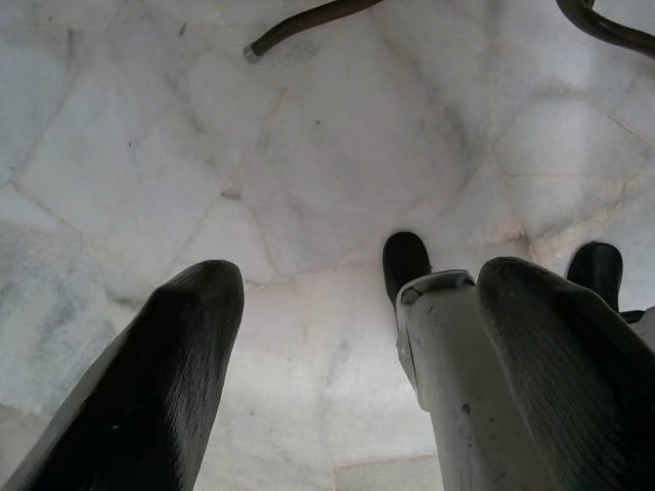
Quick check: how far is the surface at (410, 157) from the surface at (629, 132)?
32.5 cm
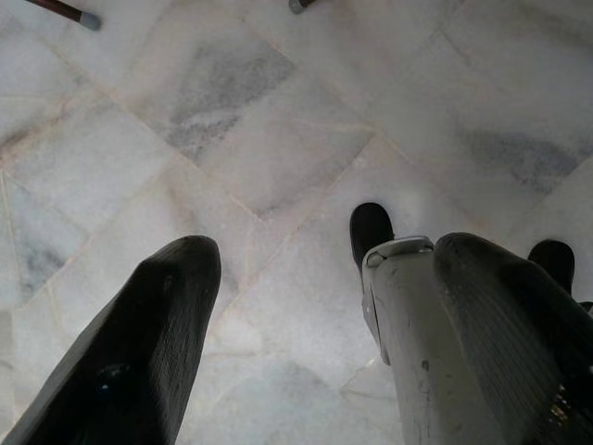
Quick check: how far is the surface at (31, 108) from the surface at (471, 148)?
80.5 cm
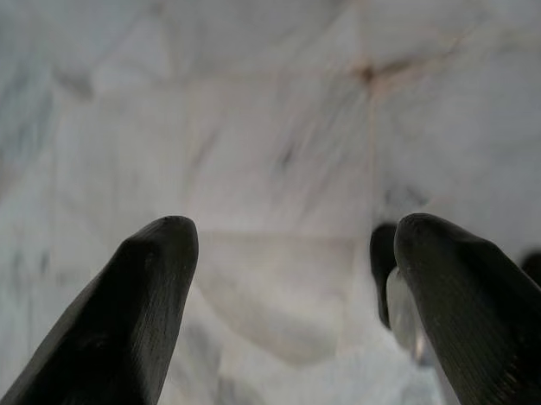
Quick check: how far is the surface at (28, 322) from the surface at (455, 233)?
104.0 cm
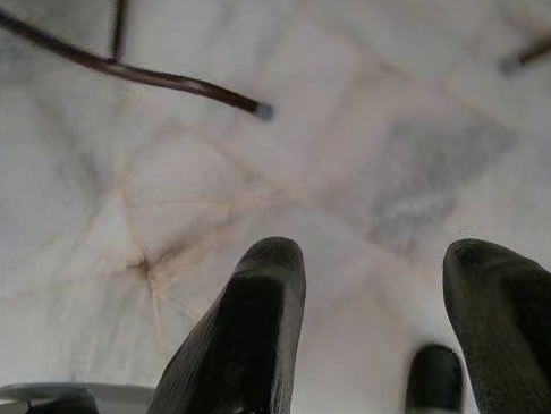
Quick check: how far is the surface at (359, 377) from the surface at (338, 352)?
4.4 cm
